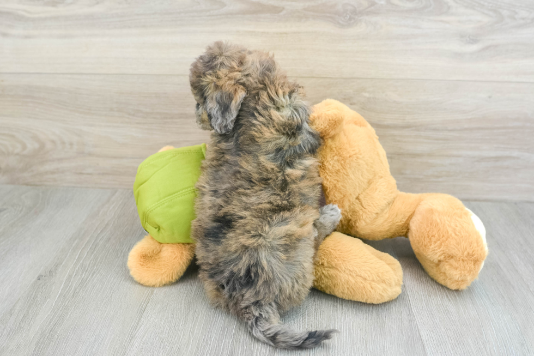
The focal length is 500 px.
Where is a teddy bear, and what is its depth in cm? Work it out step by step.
Location: (345, 189)
Endpoints: (135, 200), (484, 230)
Size in pixels = sqrt((484 - 135)**2 + (230 - 200)**2) = 350 px
Physical size ~ 40.9 cm
Distance = focal length * physical size / size in pixels = 500 * 40.9 / 350 = 58.4 cm
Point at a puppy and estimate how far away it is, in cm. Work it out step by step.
Location: (257, 192)
Endpoints: (242, 48), (274, 345)
Size in pixels = sqrt((274 - 242)**2 + (345 - 48)**2) = 299 px
Physical size ~ 31.2 cm
Distance = focal length * physical size / size in pixels = 500 * 31.2 / 299 = 52.2 cm
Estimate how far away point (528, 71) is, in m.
0.690
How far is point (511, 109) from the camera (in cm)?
71.1
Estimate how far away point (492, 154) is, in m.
0.741
